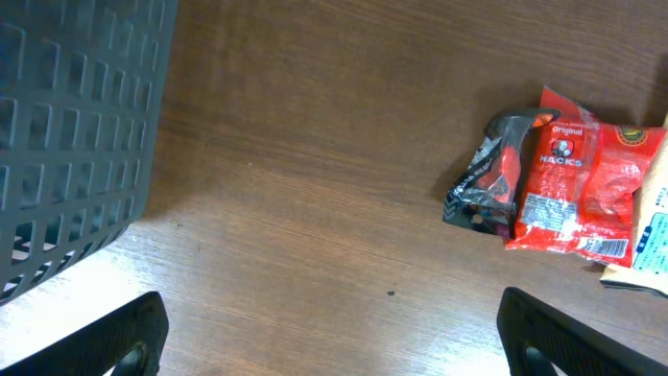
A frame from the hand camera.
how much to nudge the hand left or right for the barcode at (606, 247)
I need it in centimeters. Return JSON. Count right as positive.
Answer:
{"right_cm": 26.1}
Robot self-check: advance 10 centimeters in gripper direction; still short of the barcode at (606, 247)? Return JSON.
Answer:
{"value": true}
